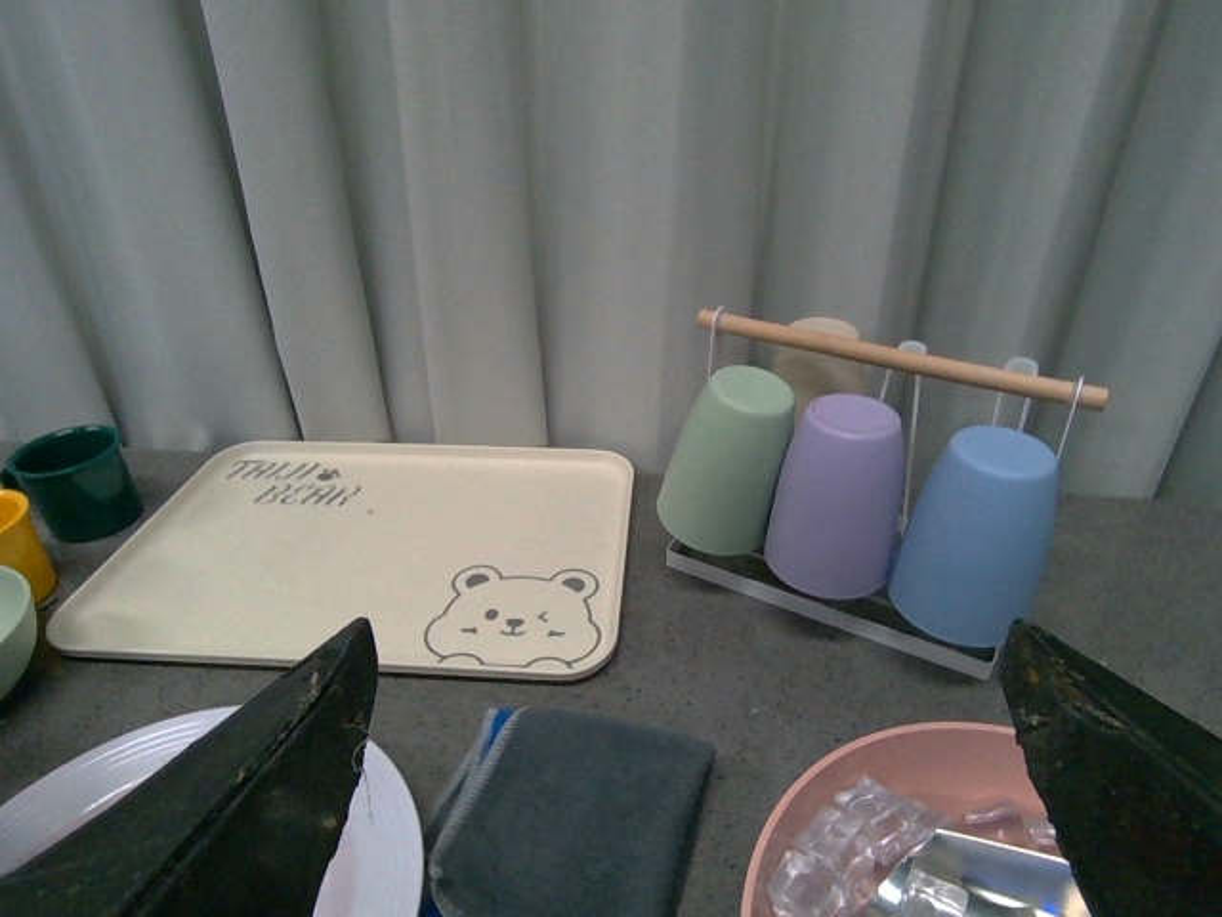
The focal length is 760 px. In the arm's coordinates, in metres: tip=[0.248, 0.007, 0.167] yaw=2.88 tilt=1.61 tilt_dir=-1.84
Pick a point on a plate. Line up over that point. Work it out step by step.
Plate: pixel (375, 874)
Going straight down, the gripper lands: below the picture
Gap right in the picture: about -0.123 m
Gap up in the picture: about 0.138 m
Picture right, in the arm's axes = (cos(yaw), sin(yaw)) = (cos(2.88), sin(2.88)) = (-0.966, 0.259)
Picture up, in the arm's axes = (-sin(yaw), cos(yaw)) = (-0.259, -0.966)
Move = gap right * picture right + gap up * picture up = -0.123 * (-0.966, 0.259) + 0.138 * (-0.259, -0.966) = (0.083, -0.165) m
Target = tip + move = (0.248, 0.007) + (0.083, -0.165) = (0.331, -0.158) m
Distance to move = sqrt(0.083^2 + (-0.165)^2) = 0.185 m
Lined up already (within 0.02 m)? 0.185 >= 0.02, so no
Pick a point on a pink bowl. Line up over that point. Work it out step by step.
Pink bowl: pixel (944, 778)
Going straight down, the gripper lands: below the picture
Gap right in the picture: about 0.127 m
Gap up in the picture: about 0.145 m
Picture right, in the arm's axes = (cos(yaw), sin(yaw)) = (cos(2.88), sin(2.88)) = (-0.966, 0.259)
Picture up, in the arm's axes = (-sin(yaw), cos(yaw)) = (-0.259, -0.966)
Move = gap right * picture right + gap up * picture up = 0.127 * (-0.966, 0.259) + 0.145 * (-0.259, -0.966) = (-0.160, -0.107) m
Target = tip + move = (0.248, 0.007) + (-0.160, -0.107) = (0.088, -0.100) m
Distance to move = sqrt((-0.160)^2 + (-0.107)^2) = 0.192 m
Lined up already (within 0.02 m)? 0.192 >= 0.02, so no
